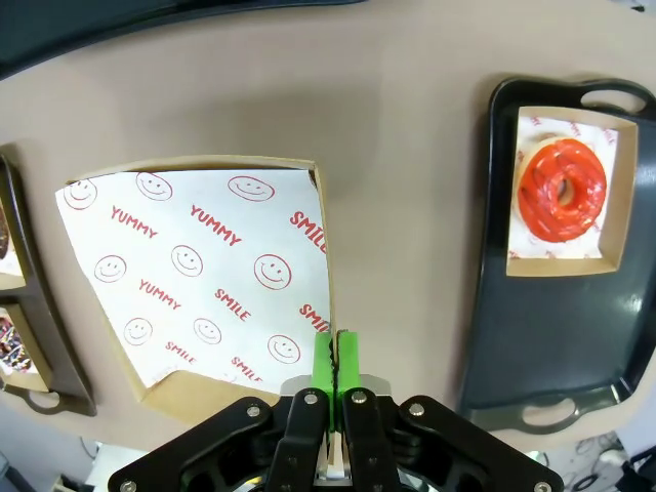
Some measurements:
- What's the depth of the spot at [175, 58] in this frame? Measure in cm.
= 27.0
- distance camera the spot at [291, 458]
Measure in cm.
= 7.9
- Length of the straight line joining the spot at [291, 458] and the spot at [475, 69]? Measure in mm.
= 290
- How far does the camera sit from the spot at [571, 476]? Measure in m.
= 1.888
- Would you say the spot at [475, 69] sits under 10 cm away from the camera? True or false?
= false
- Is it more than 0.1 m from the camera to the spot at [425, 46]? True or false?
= true
